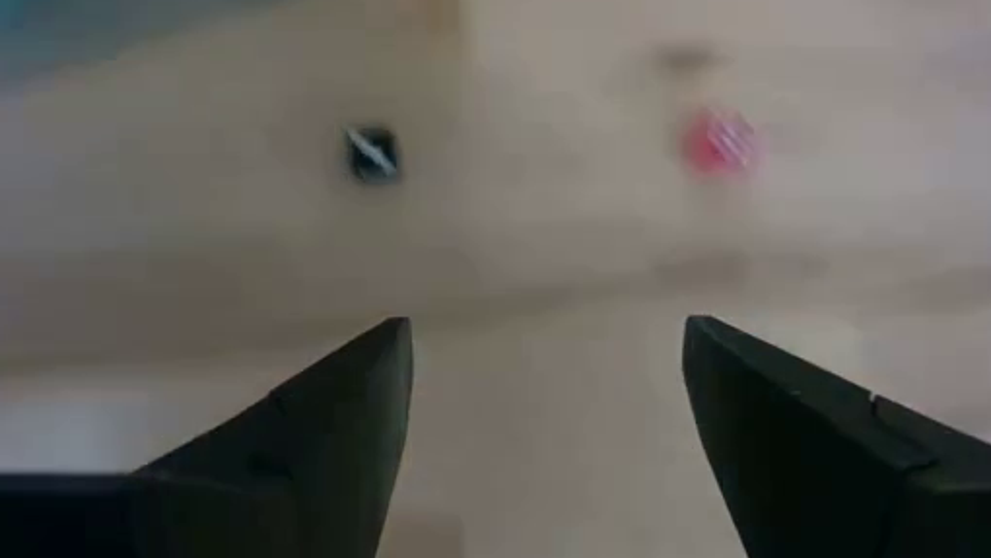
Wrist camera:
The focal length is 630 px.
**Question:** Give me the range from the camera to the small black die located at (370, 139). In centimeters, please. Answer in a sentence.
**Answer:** That's 19.3 cm.

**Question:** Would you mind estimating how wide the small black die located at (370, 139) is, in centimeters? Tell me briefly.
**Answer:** The small black die located at (370, 139): about 1.5 cm.

